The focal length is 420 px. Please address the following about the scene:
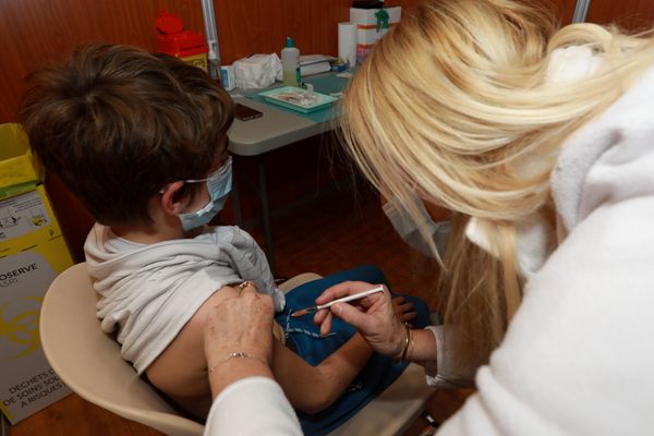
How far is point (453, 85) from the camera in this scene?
581 millimetres

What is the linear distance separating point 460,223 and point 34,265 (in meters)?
1.31

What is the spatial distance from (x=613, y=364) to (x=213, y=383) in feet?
1.44

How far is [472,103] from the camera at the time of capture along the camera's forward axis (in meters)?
0.55

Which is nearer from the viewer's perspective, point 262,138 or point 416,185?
point 416,185

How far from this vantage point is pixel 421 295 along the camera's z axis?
1929mm

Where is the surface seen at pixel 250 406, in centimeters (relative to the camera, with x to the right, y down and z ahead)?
(-9, 22, 48)

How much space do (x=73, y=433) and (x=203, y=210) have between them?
115 centimetres

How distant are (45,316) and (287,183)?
188 cm

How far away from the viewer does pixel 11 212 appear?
1.22 m

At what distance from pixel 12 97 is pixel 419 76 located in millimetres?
1485

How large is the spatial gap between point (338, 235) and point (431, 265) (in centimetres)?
133

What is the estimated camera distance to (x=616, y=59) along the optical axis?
54cm

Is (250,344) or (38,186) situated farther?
(38,186)

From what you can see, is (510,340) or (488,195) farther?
(488,195)

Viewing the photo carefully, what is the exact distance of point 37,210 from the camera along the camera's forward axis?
1.27m

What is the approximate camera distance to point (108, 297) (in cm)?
71

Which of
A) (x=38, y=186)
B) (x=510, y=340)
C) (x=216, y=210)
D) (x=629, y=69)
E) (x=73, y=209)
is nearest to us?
(x=510, y=340)

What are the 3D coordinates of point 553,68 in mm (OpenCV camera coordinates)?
(313, -208, 577)

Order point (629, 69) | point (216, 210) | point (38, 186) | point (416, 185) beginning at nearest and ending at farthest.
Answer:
point (629, 69) → point (416, 185) → point (216, 210) → point (38, 186)

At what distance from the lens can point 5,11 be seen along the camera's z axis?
134 cm

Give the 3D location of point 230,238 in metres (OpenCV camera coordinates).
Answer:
(-0.21, 0.04, 0.89)

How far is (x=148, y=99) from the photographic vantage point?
25.6 inches
